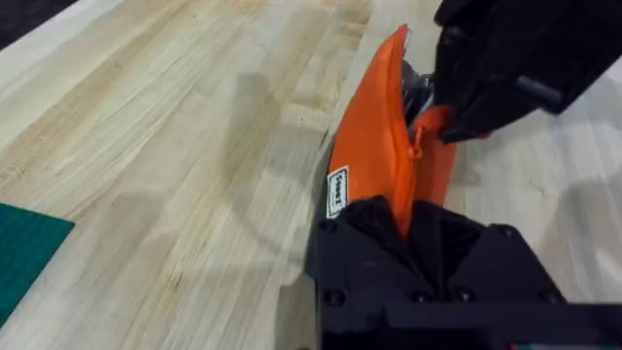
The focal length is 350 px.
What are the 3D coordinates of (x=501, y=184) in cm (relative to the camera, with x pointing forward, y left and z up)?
(33.0, -18.0, -0.5)

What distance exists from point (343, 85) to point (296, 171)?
0.432ft

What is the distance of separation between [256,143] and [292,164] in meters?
0.038

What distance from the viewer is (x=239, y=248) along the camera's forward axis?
9.97 inches

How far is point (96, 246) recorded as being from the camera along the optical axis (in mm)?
239

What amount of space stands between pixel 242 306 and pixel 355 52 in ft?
1.038

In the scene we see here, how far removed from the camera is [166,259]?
0.791ft

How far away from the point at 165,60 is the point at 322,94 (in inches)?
6.43

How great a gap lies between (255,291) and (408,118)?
0.186 meters

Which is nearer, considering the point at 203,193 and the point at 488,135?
the point at 488,135

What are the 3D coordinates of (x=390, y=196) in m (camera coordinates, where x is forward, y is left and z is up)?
(0.190, -0.044, -0.010)

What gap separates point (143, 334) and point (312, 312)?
104 mm

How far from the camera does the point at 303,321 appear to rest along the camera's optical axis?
230 mm

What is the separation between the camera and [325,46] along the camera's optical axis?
1.375 ft

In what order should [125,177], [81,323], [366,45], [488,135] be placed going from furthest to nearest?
[366,45] → [125,177] → [81,323] → [488,135]

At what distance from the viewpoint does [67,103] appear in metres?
0.308

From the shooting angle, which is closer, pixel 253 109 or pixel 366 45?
pixel 253 109

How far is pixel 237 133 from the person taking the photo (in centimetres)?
31.7

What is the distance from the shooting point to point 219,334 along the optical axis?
0.716ft

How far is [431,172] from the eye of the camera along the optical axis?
0.204 meters

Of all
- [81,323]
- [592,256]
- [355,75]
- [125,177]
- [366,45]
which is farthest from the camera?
[366,45]

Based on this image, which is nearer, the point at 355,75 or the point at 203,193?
the point at 203,193

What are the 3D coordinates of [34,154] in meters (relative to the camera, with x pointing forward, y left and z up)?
(0.273, 0.211, 0.019)
